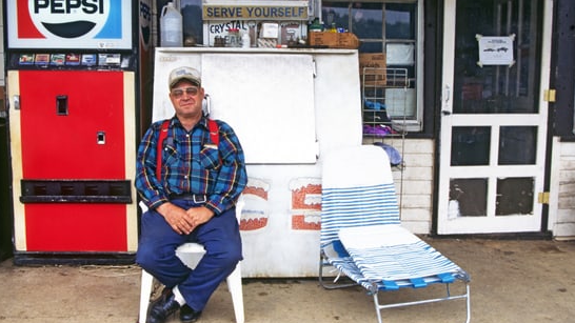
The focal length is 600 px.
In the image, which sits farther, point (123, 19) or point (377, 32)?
point (377, 32)

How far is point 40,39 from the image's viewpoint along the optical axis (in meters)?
3.96

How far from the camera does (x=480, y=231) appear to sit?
501 centimetres

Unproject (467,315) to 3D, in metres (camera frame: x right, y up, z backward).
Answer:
(0.99, -0.84, -3.34)

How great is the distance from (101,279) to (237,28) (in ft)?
6.25

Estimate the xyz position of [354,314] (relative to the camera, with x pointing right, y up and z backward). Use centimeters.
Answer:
(38, -87, -347)

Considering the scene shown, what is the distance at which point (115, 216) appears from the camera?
4.06 metres

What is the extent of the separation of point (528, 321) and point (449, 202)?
65.0 inches

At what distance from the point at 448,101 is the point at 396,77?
45 centimetres

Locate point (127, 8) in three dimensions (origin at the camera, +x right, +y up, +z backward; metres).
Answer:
(-1.05, 1.01, -3.96)

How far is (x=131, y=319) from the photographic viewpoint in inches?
131

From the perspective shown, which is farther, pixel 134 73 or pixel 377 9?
pixel 377 9

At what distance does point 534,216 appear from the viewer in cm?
503

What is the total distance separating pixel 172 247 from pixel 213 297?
0.63 meters

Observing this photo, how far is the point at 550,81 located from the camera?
16.0ft

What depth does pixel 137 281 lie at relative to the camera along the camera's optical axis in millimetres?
3884

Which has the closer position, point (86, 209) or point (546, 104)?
point (86, 209)

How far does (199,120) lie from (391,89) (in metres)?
1.98

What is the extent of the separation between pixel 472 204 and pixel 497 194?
0.73 feet

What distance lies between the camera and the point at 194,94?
3.40 m

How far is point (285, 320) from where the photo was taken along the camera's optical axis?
3366mm
